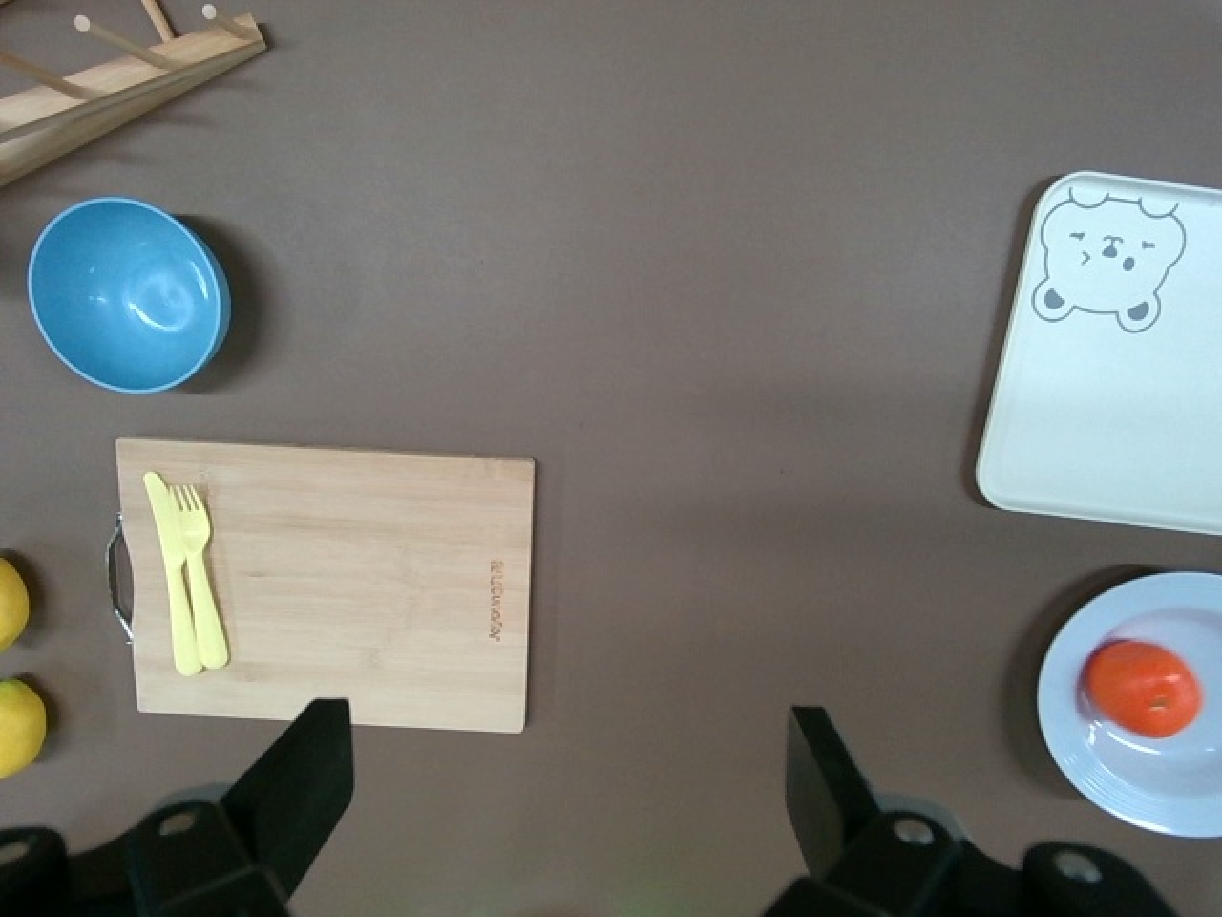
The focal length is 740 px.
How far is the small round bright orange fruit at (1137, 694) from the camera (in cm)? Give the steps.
Actual span ~ 7.3 cm
Edges: (1119, 725), (1165, 650)
Apparent span = sqrt((1165 - 1119)**2 + (725 - 650)**2) = 88 px
Depth = focal length * actual span / apparent span = 740 * 7.3 / 88 = 61.4 cm
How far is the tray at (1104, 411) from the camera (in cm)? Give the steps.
Actual span ~ 27.0 cm
Edges: (1096, 518), (1136, 178)
Apparent span = sqrt((1136 - 1096)**2 + (518 - 178)**2) = 342 px
Depth = focal length * actual span / apparent span = 740 * 27.0 / 342 = 58.4 cm
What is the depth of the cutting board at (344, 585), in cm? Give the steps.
Actual span ~ 32.4 cm
Edges: (133, 574), (527, 596)
Apparent span = sqrt((527 - 133)**2 + (596 - 574)**2) = 395 px
Depth = focal length * actual span / apparent span = 740 * 32.4 / 395 = 60.7 cm
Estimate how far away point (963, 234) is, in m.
0.571
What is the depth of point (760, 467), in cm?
60.5
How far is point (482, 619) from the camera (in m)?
0.613
